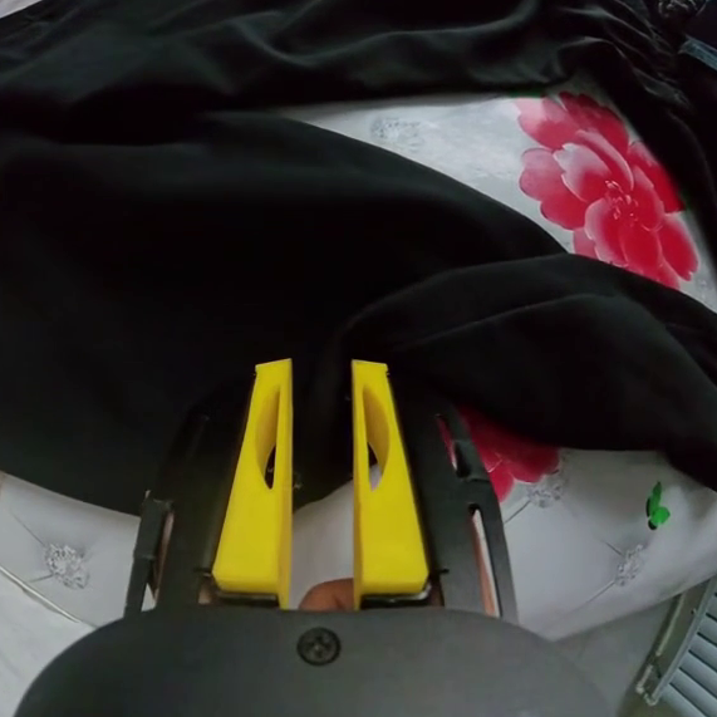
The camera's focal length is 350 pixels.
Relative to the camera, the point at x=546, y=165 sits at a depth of 10.5 in.
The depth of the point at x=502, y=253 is 9.1 in.
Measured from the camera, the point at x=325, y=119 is 9.5 in away.
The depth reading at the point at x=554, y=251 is 9.6 in.
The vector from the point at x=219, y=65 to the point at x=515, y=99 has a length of 10.5 in.
